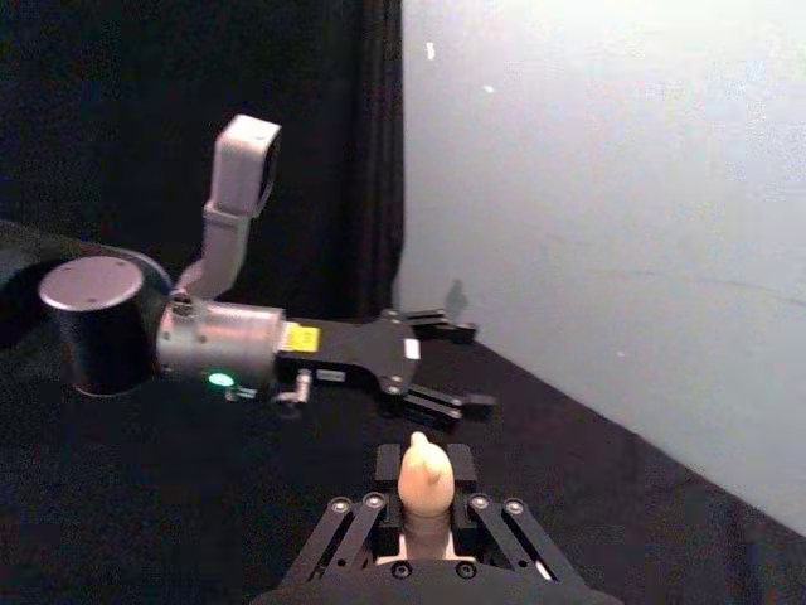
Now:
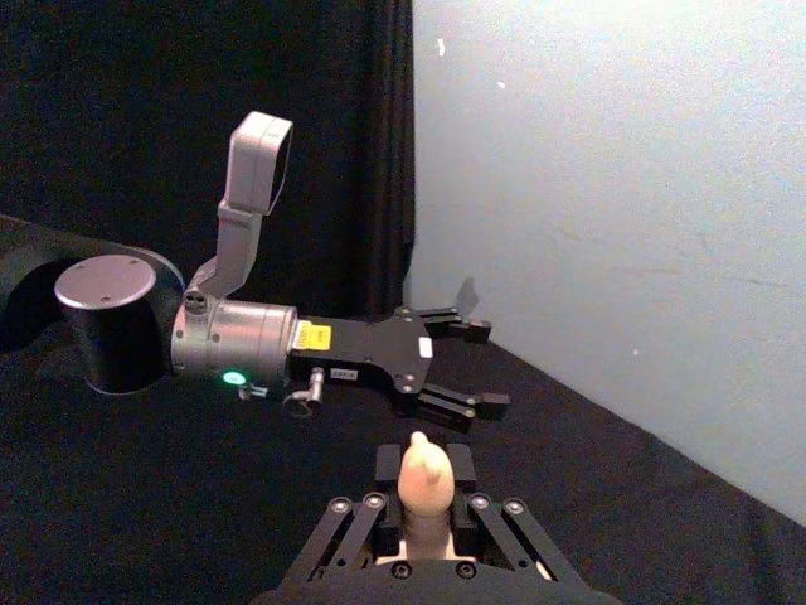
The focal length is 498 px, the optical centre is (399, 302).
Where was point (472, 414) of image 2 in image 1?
[458, 414]
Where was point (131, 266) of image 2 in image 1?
[117, 267]
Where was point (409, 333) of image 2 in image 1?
[396, 335]
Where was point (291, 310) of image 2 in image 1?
[278, 312]
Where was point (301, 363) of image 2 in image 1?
[288, 365]
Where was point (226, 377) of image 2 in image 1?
[212, 379]
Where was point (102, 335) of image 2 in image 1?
[88, 337]
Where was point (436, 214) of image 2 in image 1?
[425, 216]
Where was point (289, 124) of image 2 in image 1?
[276, 127]
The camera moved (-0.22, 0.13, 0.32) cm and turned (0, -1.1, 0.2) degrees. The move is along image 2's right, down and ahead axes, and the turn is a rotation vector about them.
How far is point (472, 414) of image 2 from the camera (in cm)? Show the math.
Same point in image 1: (458, 414)
Lens distortion: small
With the camera's turn undone = (458, 414) rotated by (0, 1.1, -0.2) degrees = (468, 414)
Parallax in x = 468 - 472 = -4 px, too small to triangulate
Depth ≈ 31.0 cm
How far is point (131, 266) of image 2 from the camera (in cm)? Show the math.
Same point in image 1: (117, 267)
Lens distortion: small
With the camera's turn undone = (117, 267) rotated by (0, 1.1, -0.2) degrees = (129, 268)
Parallax in x = 129 - 131 = -2 px, too small to triangulate
Depth ≈ 33.1 cm
